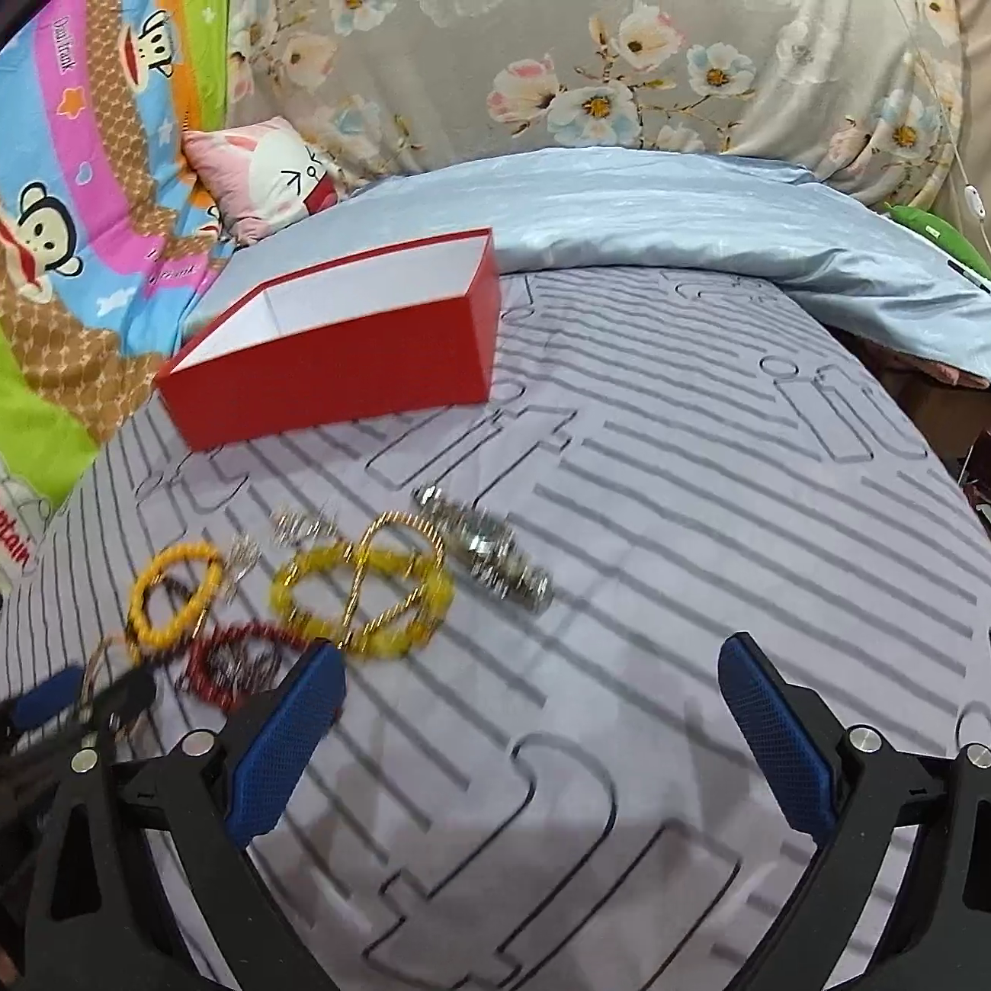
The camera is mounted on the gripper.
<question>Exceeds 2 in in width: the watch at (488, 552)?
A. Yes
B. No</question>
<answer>B</answer>
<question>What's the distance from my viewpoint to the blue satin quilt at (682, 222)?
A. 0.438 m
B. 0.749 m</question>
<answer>A</answer>
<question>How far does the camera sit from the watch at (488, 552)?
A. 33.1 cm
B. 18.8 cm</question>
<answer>B</answer>
